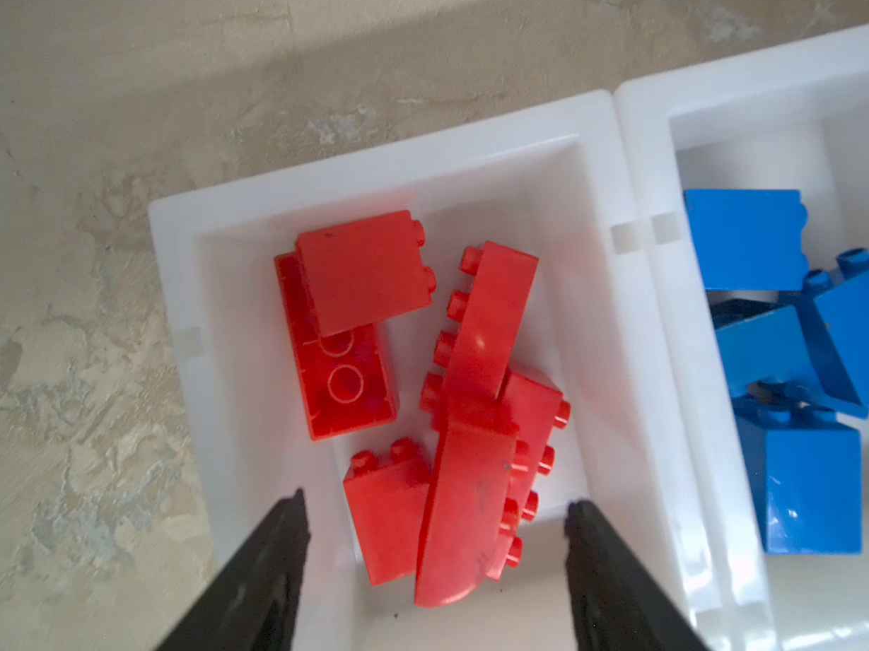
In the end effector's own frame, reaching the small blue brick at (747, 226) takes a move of 4.1 inches right, 1.0 inches up and 3.3 inches forward.
